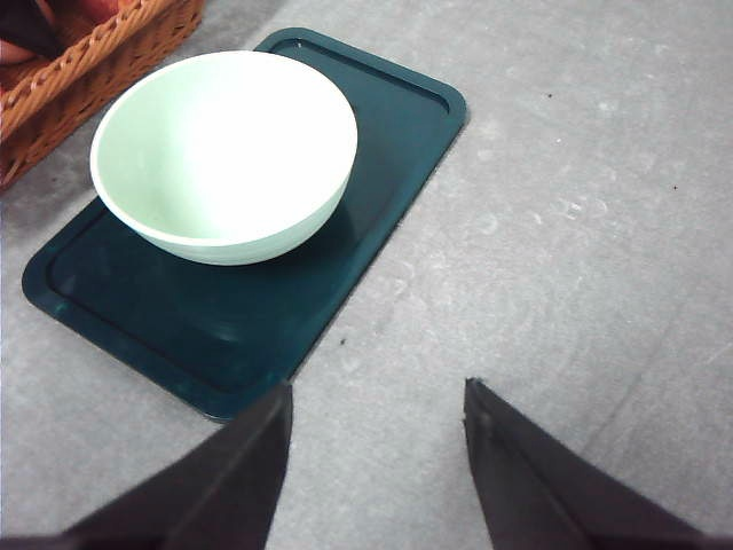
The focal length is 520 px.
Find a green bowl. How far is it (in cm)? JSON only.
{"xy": [222, 157], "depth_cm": 31.6}
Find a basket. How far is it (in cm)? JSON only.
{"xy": [49, 97], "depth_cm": 28.5}
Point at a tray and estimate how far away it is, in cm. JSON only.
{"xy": [214, 332], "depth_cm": 27.7}
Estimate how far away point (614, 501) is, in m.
0.074
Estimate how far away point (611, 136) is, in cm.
35.8
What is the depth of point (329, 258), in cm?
30.2
